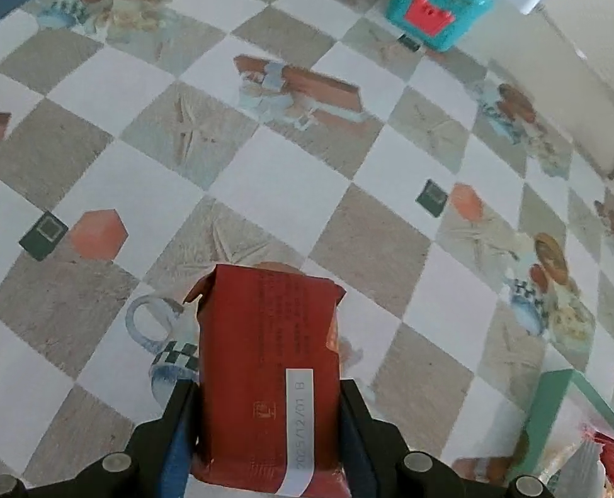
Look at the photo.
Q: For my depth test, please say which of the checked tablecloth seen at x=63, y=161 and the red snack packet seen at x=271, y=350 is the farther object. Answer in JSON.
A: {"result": "checked tablecloth"}
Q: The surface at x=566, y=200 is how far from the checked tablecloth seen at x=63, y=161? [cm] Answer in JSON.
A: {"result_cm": 43.0}
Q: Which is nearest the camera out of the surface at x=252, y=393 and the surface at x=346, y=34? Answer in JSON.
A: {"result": "surface at x=252, y=393"}
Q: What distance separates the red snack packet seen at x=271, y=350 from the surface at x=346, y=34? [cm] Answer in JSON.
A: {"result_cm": 29.3}
